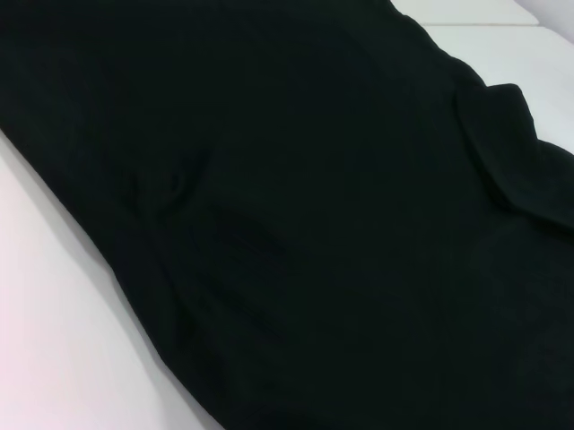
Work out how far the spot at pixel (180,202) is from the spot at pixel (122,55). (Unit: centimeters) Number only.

13.6

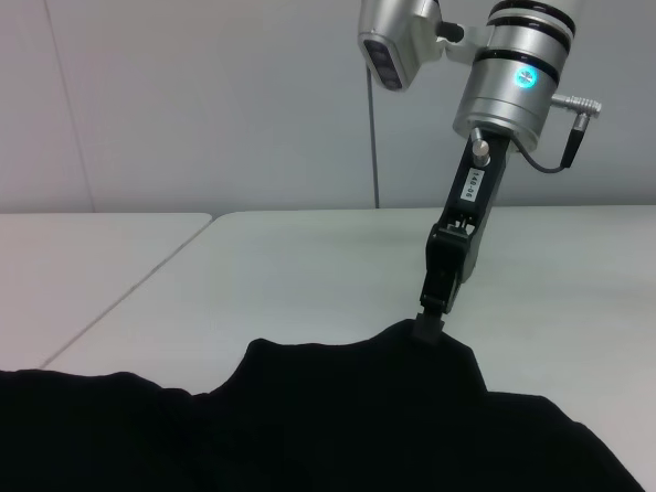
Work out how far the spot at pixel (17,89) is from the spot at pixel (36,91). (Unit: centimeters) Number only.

2.5

